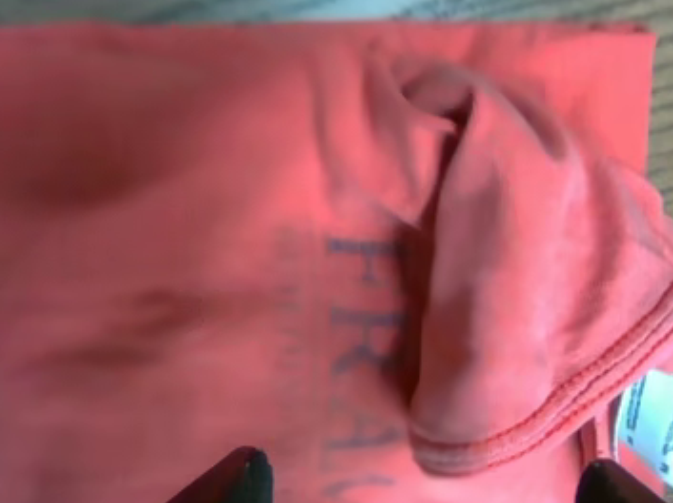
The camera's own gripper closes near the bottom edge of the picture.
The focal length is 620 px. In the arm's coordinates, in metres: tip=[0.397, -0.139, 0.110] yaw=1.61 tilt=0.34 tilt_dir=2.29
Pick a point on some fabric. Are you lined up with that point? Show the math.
Fabric: at (309, 244)
Where the gripper would land: (337, 292)
Gap right in the picture ≈ -0.007 m
Gap up in the picture ≈ 0.015 m
Picture right, in the arm's axes = (cos(yaw), sin(yaw)) = (cos(1.61), sin(1.61)) = (-0.039, 0.999)
Picture up, in the arm's axes = (-sin(yaw), cos(yaw)) = (-0.999, -0.039)
Move = gap right * picture right + gap up * picture up = -0.007 * (-0.039, 0.999) + 0.015 * (-0.999, -0.039) = (-0.015, -0.008) m
Goal = tip + move = (0.397, -0.139) + (-0.015, -0.008) = (0.382, -0.147) m
Length of the move = sqrt((-0.015)^2 + (-0.008)^2) = 0.017 m
Lined up (within 0.02 m)? 0.017 < 0.02, so yes
